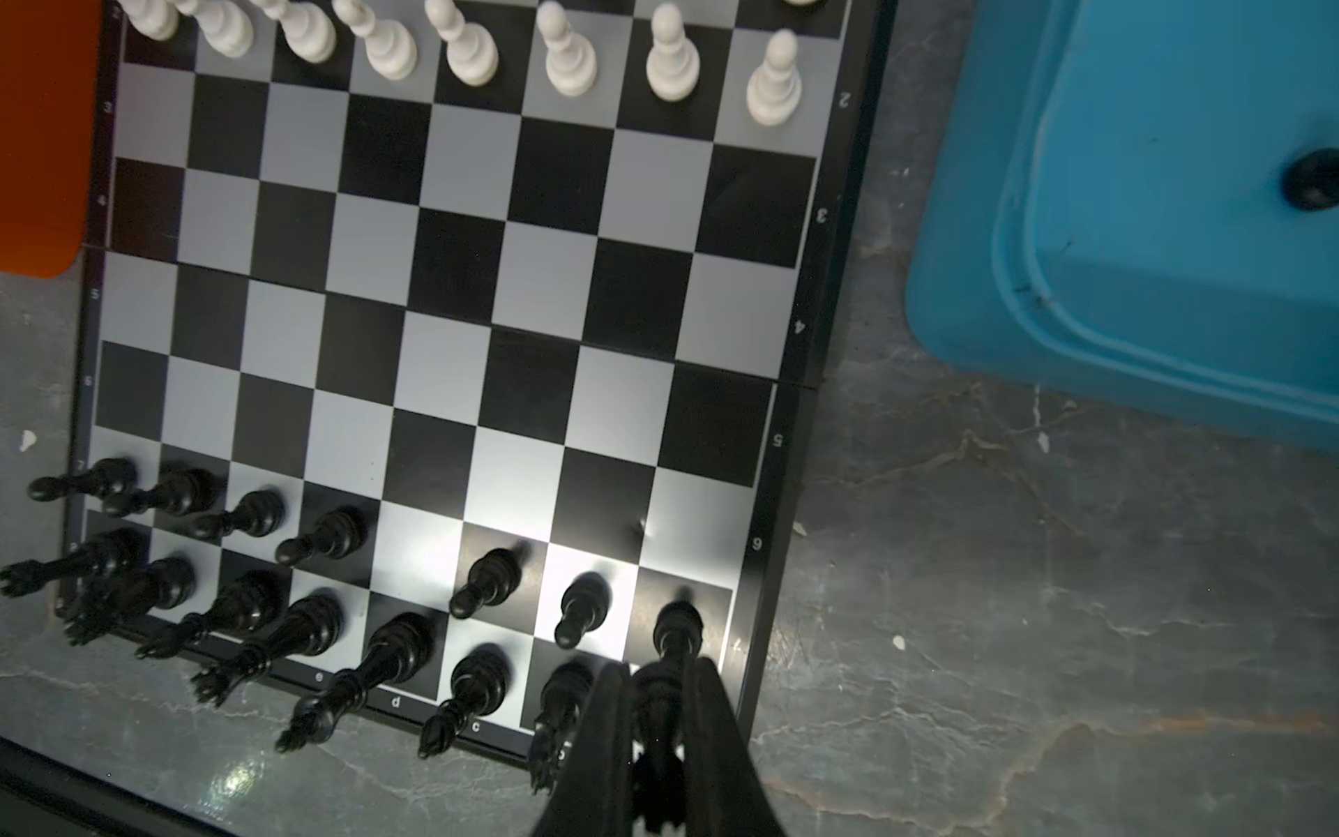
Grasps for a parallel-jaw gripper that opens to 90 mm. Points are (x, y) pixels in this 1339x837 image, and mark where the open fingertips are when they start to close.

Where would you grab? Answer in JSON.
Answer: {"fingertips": [[463, 618], [487, 761]]}

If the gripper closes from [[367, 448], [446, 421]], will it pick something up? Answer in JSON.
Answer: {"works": false, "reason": "misses"}

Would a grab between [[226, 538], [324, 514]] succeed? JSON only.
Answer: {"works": false, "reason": "finger_hits_object"}

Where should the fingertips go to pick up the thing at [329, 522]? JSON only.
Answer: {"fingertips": [[303, 508], [361, 557]]}

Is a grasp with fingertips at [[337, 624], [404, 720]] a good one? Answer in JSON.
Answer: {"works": true}

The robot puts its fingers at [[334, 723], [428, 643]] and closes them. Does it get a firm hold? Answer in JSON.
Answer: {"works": true}

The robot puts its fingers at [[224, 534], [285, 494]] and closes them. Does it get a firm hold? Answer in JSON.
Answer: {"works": true}

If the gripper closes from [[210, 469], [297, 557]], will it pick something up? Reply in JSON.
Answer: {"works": true}

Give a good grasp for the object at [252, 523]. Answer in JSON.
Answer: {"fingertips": [[232, 462], [277, 566]]}

